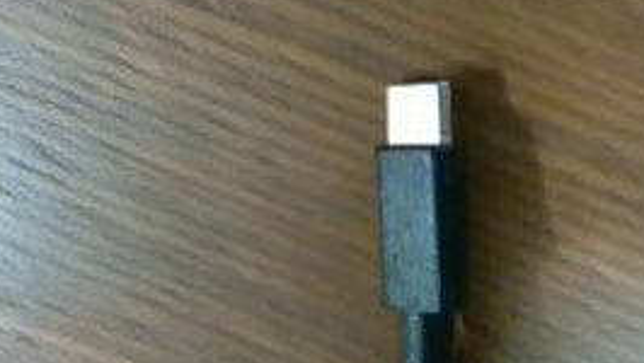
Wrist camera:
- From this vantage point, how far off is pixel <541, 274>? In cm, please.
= 9.2
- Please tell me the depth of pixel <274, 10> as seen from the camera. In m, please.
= 0.091
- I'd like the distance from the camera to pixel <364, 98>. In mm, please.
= 91
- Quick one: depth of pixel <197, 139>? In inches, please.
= 3.8
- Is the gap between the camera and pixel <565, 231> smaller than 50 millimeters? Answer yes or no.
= No
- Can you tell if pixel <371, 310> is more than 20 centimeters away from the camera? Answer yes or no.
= No
